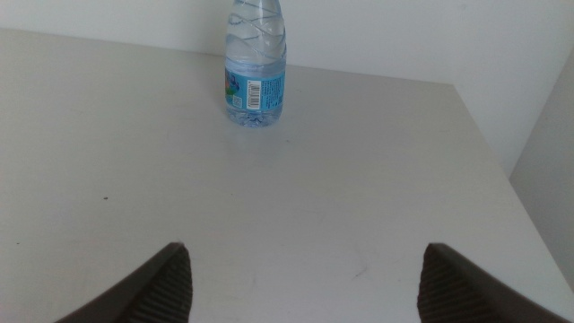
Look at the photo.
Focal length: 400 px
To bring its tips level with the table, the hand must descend 13 centimeters.
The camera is 23 centimeters above the table.
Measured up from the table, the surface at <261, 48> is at 9 centimeters.
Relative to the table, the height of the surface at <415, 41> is 6 centimeters.
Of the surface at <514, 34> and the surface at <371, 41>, the surface at <371, 41> is lower.
